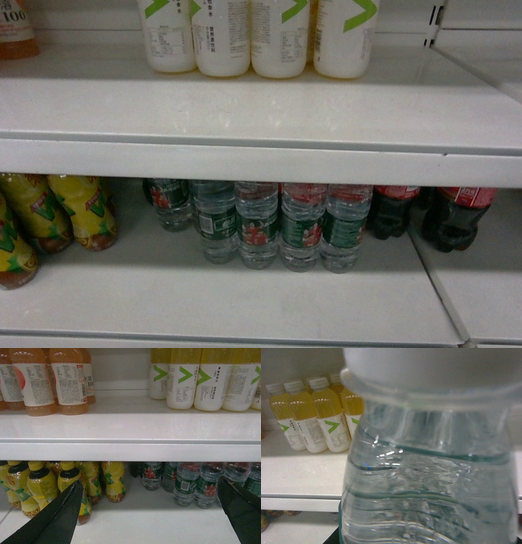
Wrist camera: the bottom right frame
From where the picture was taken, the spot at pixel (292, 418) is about 420 millimeters away.
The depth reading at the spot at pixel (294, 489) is 336 millimeters.
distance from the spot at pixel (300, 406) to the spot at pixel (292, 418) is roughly 59 millimeters
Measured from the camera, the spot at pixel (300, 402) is 383 millimeters away.
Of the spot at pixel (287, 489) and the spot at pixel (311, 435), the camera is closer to the spot at pixel (287, 489).
